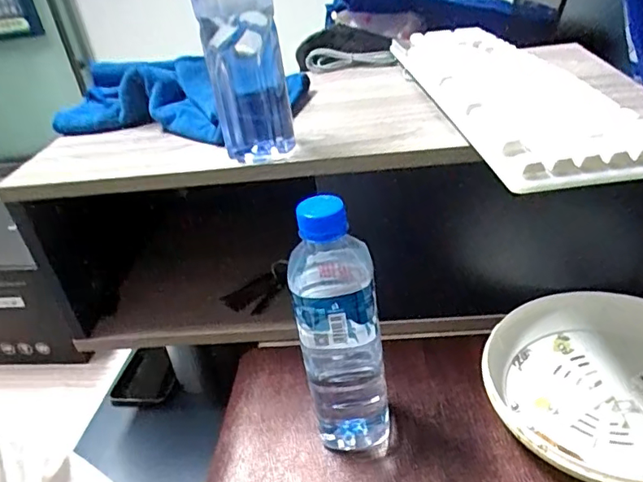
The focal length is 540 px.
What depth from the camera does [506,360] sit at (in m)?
0.49

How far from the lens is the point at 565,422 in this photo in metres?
0.42

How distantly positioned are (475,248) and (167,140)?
0.33 meters

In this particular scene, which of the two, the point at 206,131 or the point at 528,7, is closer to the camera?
the point at 206,131

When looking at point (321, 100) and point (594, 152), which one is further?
point (321, 100)

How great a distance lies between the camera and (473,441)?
434mm

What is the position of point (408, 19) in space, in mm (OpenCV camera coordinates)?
(248, -631, 1550)

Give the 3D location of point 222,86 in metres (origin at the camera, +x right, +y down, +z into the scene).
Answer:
(-0.097, -0.152, 0.540)

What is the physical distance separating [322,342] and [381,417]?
0.367 feet

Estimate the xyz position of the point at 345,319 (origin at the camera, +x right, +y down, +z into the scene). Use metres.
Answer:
(0.016, 0.054, 0.369)

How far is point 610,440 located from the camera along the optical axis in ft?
1.34

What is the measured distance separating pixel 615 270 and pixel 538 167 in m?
0.23

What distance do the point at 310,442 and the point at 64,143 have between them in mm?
425

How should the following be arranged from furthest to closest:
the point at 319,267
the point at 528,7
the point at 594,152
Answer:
the point at 528,7
the point at 319,267
the point at 594,152

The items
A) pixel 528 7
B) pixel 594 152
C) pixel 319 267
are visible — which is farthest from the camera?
pixel 528 7

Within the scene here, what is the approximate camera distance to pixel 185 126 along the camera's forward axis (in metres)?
0.57

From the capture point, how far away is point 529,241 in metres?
0.52

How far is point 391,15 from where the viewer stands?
148.6cm

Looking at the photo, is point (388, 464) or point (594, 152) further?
point (388, 464)

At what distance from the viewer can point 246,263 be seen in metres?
0.61

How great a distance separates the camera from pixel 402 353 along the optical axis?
1.742 ft

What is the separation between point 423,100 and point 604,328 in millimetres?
292

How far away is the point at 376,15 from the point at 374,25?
0.02 meters
